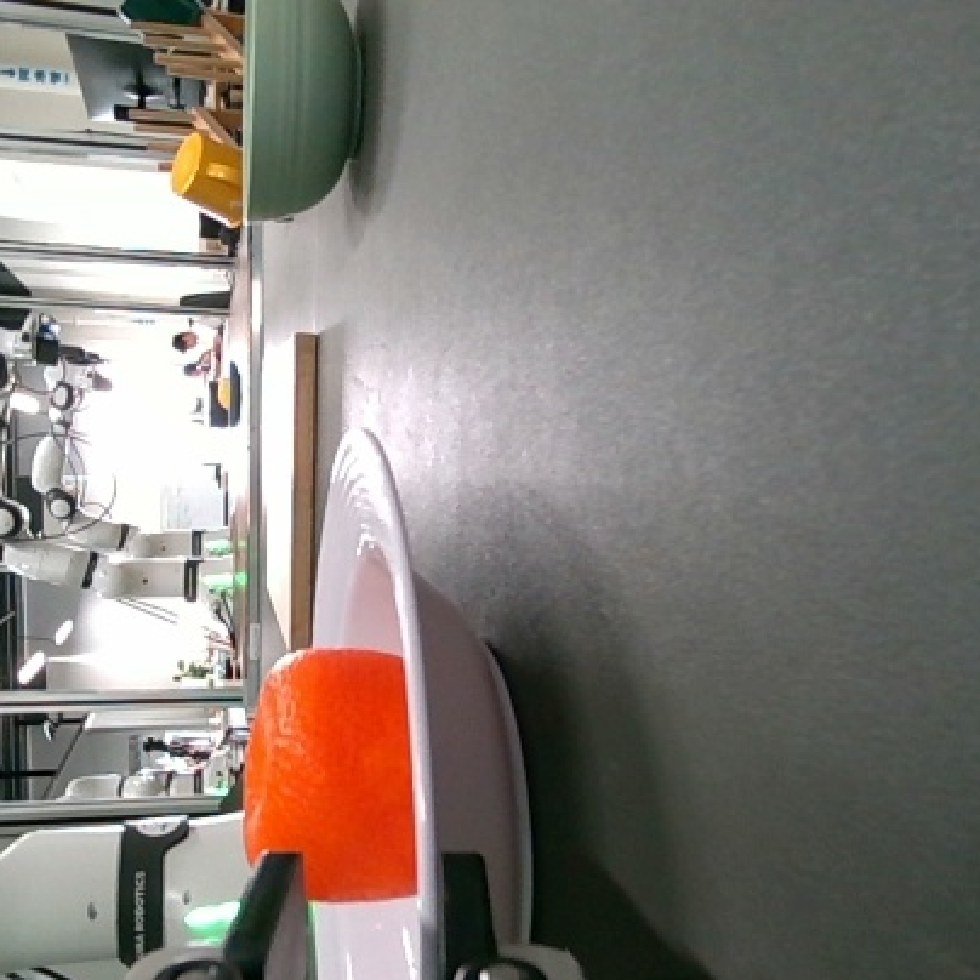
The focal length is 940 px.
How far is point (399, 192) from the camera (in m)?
0.379
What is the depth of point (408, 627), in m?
0.177
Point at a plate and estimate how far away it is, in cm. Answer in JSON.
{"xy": [379, 947], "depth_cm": 29.2}
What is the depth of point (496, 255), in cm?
24.8
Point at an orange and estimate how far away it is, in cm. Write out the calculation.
Position in the image: (331, 770)
Edges: (320, 648), (333, 898)
Apparent span = √((333 - 320)² + (898 - 648)²) = 250 px
True span ≈ 6.0 cm
Distance = focal length × true span / apparent span = 940 × 6.0 / 250 = 22.6 cm
